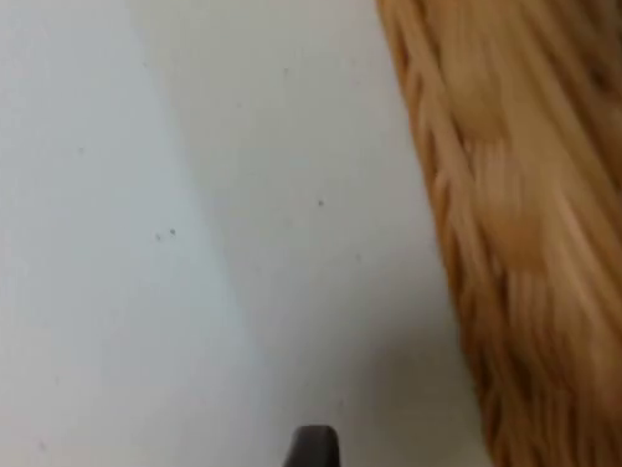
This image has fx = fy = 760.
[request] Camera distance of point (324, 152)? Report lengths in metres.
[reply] 0.152
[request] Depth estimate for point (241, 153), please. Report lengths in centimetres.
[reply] 14.3
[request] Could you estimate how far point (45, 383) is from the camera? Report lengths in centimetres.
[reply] 12.6
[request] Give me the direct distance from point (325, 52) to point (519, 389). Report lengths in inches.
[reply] 3.1
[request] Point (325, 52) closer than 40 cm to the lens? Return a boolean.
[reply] true
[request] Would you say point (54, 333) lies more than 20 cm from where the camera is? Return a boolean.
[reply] false
